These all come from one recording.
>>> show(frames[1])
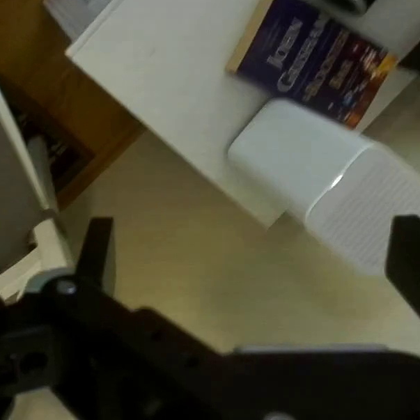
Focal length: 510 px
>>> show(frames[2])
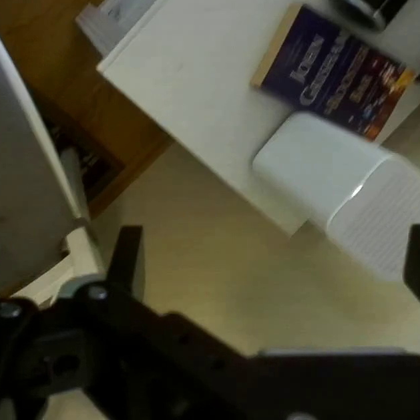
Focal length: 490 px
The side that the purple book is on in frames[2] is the right.
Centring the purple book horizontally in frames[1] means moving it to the left.
